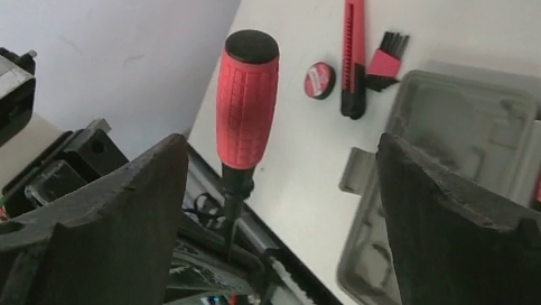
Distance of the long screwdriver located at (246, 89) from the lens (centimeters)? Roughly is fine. 15 centimeters
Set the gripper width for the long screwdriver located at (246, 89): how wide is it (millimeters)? 18 millimeters
